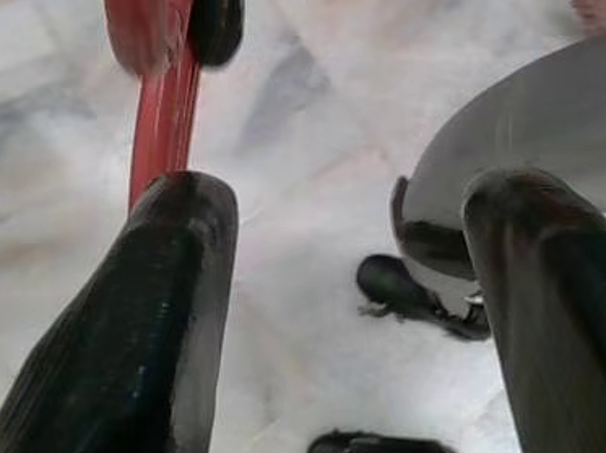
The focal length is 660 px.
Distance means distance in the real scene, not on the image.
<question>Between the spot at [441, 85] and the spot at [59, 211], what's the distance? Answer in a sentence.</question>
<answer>In the real scene, the spot at [441, 85] and the spot at [59, 211] are separated by 55.6 centimeters, point to point.</answer>
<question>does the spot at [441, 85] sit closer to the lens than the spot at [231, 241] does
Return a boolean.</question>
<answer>false</answer>
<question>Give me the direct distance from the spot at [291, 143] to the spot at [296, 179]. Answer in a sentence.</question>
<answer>As the crow flies, the spot at [291, 143] to the spot at [296, 179] is 5.1 centimeters.</answer>
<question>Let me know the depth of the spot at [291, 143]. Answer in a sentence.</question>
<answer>The spot at [291, 143] lies at roughly 89.2 centimeters from the camera.</answer>
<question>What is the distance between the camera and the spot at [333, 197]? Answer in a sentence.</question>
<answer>The photo places the spot at [333, 197] at a depth of 87.5 centimeters.</answer>
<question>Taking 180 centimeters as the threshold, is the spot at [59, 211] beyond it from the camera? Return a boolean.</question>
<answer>false</answer>
